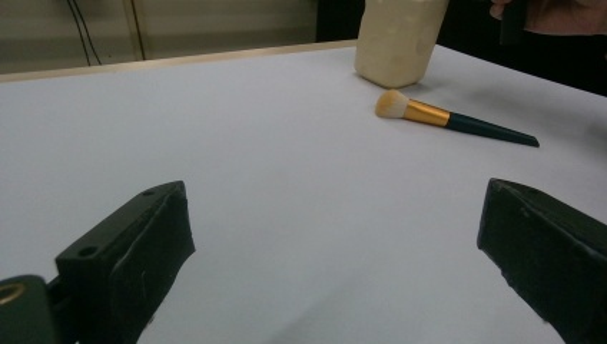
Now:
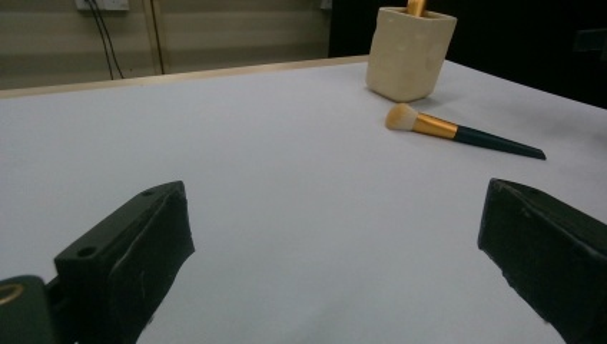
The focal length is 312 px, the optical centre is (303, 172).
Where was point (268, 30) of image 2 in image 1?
[253, 14]
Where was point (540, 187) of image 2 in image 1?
[534, 176]
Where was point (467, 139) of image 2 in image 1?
[460, 127]
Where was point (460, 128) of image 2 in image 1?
[452, 115]
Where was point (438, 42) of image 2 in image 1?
[429, 24]
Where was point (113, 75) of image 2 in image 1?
[90, 61]
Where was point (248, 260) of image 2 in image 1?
[230, 265]
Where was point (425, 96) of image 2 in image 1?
[416, 82]
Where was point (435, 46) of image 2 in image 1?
[426, 29]
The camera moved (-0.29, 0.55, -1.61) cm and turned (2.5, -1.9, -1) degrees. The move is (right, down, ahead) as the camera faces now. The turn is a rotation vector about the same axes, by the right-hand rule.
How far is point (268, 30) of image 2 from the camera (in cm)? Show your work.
Match in image 1: (253, 14)
Lens distortion: small
Without the rotation = (253, 14) rotated by (-2.5, 1.9, 1) degrees = (267, 31)
Shift in x = 267 - 268 = -1 px, too small to triangulate
Depth by eye ~ 158.4 cm
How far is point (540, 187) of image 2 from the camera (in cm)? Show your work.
Match in image 1: (534, 176)
Lens distortion: small
Without the rotation = (534, 176) rotated by (-2.5, 1.9, 1) degrees = (551, 194)
Shift in x = 551 - 540 = 11 px
Pixels from centre = 551 - 303 = 248 px
Depth = (focal length * move right - pixels from centre * move ahead) / shift = (312 * (-0.29) - 248 * (-1.61)) / 11 = (-90.48 - (-399.28)) / 11 = 308.8 / 11 = 28.1 cm
